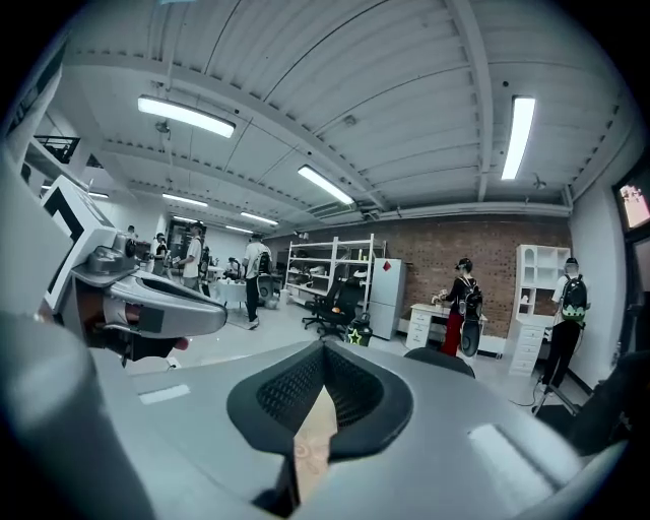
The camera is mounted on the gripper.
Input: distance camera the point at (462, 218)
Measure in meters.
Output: 2.276 m
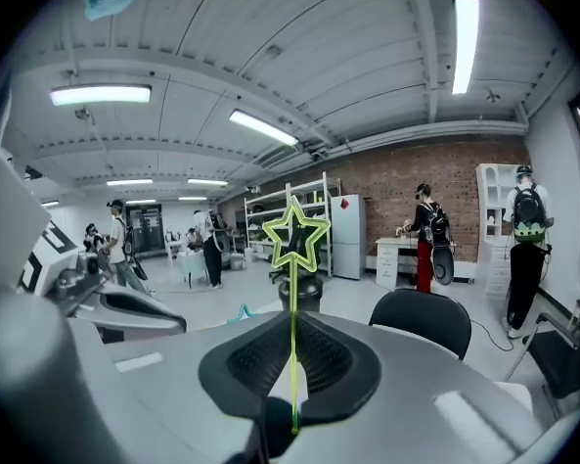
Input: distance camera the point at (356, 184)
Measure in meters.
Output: 2.830 m
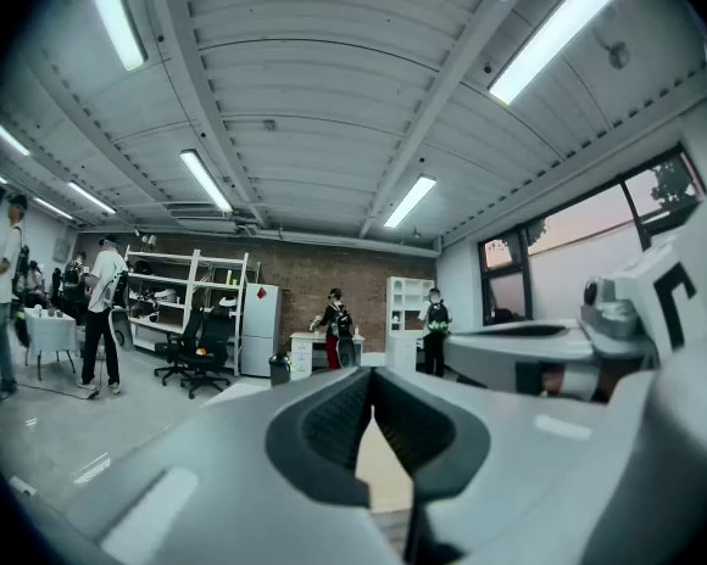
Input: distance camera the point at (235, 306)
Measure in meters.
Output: 2.803 m
